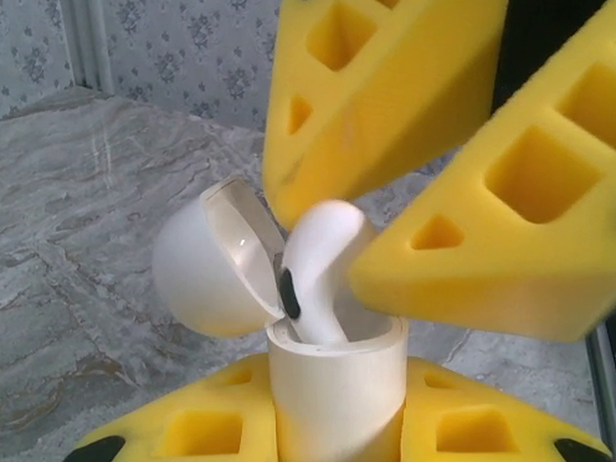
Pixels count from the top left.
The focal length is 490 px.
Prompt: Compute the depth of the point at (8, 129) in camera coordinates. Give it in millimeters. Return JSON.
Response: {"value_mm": 601}

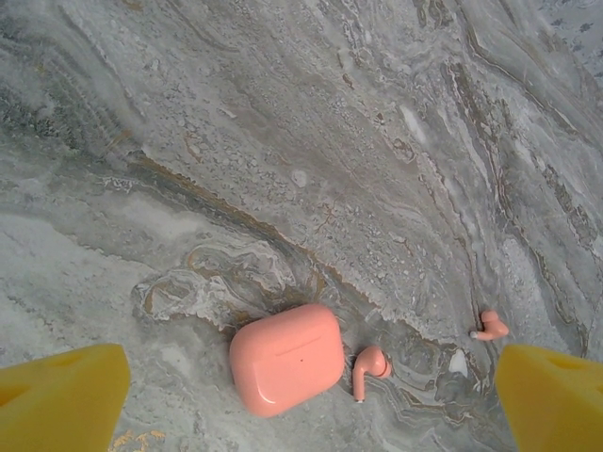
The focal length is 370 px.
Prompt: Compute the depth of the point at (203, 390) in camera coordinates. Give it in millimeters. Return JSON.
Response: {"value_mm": 171}

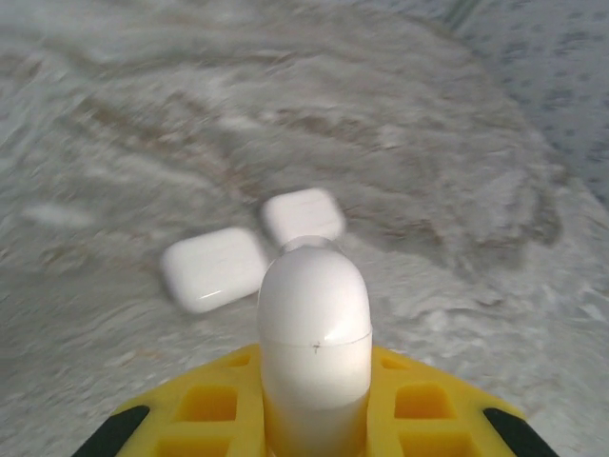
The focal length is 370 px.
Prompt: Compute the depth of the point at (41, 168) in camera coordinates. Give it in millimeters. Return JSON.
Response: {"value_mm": 221}

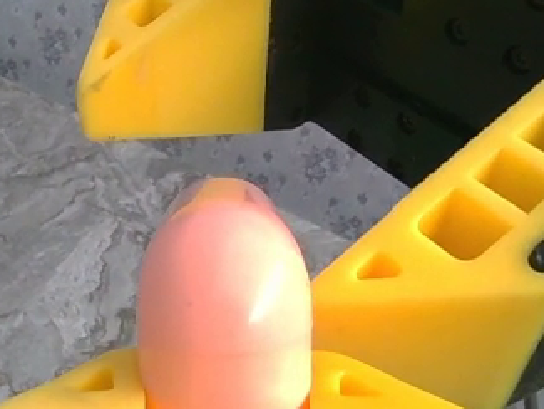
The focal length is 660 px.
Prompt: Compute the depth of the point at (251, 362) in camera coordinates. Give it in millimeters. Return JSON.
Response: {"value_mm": 73}

